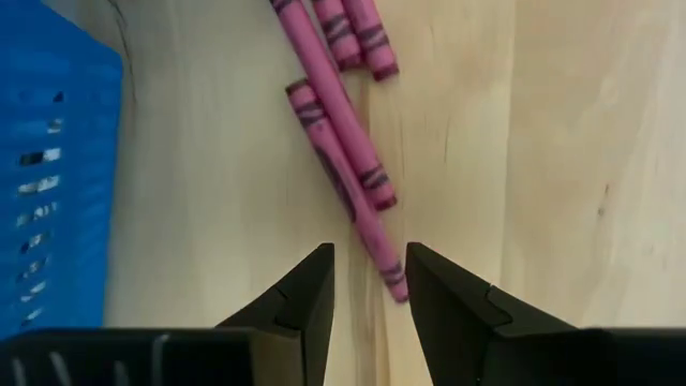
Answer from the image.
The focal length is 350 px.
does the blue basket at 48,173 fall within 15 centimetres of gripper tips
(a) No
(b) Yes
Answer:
(b) Yes
